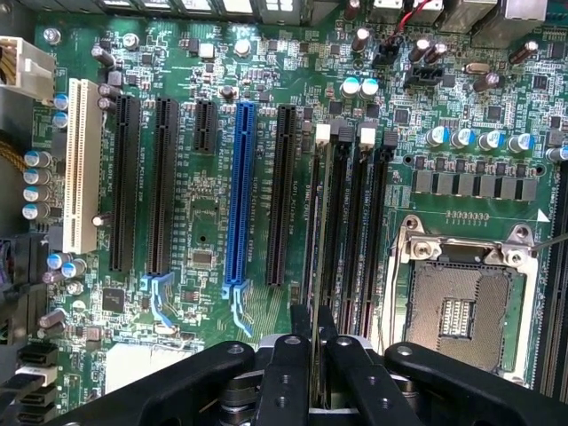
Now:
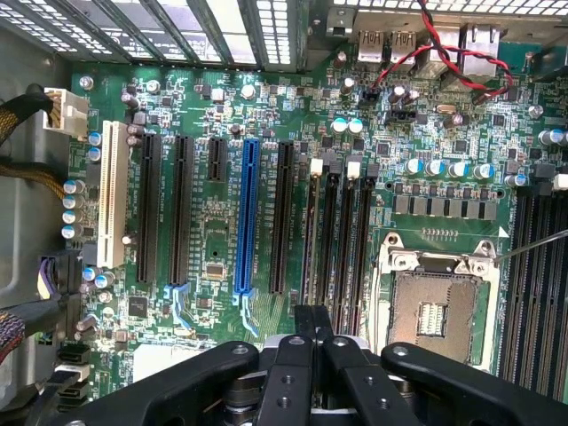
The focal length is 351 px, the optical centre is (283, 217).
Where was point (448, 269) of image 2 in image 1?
[477, 259]
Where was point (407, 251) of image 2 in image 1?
[429, 237]
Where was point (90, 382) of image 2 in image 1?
[59, 387]
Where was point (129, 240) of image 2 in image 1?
[100, 222]
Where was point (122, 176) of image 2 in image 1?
[93, 145]
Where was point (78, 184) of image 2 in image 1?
[43, 156]
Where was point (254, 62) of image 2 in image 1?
[250, 11]
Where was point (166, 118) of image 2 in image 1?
[146, 79]
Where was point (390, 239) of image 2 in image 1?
[408, 223]
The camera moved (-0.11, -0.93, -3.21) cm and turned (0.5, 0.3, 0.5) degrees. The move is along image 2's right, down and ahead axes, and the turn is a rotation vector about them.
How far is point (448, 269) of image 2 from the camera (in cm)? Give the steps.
In image 1: (477, 259)
Lens distortion: small
Without the rotation = (477, 259) rotated by (-0.5, -0.3, -0.5) degrees = (475, 260)
Shift in x = 475 - 448 = 27 px
Pixels from centre = 475 - 283 = 192 px
Depth = (focal length * move right - pixels from centre * move ahead) / shift = (351 * (-0.11) - 192 * (-3.21)) / 27 = (-38.61 - (-616.32)) / 27 = 577.71 / 27 = 21.4 cm
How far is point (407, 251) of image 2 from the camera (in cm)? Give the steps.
In image 1: (429, 237)
Lens distortion: small
Without the rotation = (429, 237) rotated by (-0.5, -0.3, -0.5) degrees = (427, 239)
Shift in x = 427 - 407 = 20 px
Pixels from centre = 427 - 283 = 144 px
Depth = (focal length * move right - pixels from centre * move ahead) / shift = (351 * (-0.11) - 144 * (-3.21)) / 20 = (-38.61 - (-462.24)) / 20 = 423.63 / 20 = 21.2 cm
